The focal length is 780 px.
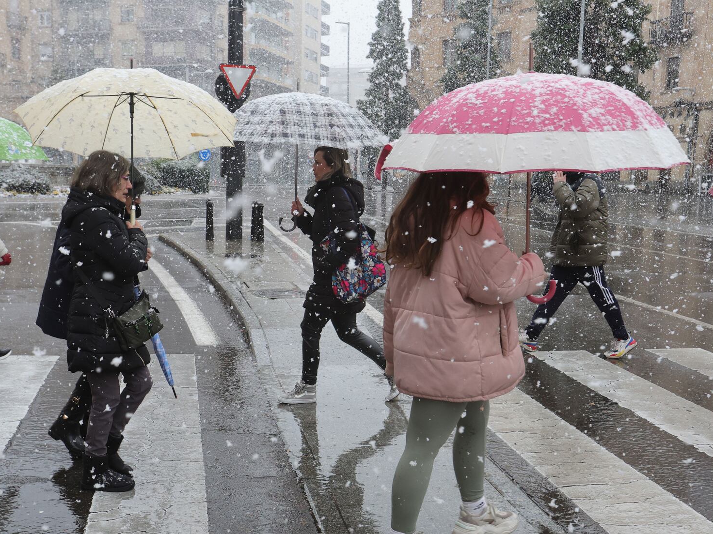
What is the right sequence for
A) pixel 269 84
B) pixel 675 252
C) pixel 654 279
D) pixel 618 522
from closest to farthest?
pixel 618 522 < pixel 654 279 < pixel 675 252 < pixel 269 84

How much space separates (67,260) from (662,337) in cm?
604

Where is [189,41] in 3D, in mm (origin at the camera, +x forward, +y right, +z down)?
(66531, -14407, -19453)

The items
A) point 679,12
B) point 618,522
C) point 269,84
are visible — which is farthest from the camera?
point 269,84

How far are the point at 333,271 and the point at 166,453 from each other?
149 centimetres

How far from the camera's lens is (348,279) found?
488 centimetres

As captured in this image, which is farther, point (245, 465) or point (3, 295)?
point (3, 295)

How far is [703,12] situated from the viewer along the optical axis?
128 ft

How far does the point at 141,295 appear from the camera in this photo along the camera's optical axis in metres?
3.96

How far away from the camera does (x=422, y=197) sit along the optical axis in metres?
3.06

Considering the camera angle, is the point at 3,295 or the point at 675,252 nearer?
the point at 3,295

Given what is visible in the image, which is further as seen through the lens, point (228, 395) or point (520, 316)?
point (520, 316)

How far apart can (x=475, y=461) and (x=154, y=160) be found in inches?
1508

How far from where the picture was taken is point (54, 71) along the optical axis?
5709cm

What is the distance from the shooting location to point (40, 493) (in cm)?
386

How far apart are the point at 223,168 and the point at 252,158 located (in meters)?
60.4

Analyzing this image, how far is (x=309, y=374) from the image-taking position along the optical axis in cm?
537

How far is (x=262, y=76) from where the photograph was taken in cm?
7713

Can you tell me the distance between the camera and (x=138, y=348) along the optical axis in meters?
3.84

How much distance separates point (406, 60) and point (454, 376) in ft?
180

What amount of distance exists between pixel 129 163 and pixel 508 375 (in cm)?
222

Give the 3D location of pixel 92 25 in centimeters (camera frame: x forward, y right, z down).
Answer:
(6634, -2277, -2085)

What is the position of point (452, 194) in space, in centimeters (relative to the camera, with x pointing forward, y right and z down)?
(302, 37, -28)
